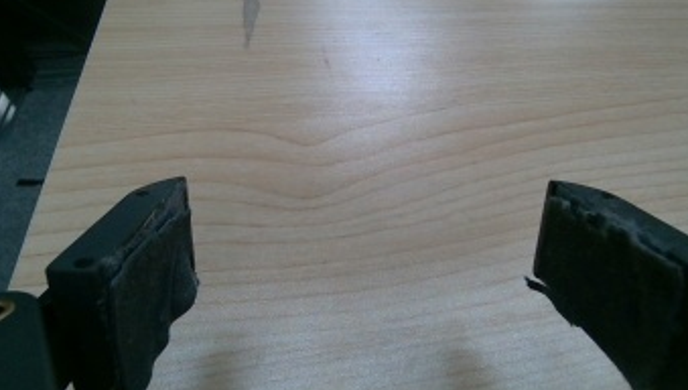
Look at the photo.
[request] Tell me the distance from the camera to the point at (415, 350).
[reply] 4.5 inches
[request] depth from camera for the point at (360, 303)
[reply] 4.7 inches
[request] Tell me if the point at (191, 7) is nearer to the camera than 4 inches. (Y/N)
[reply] N
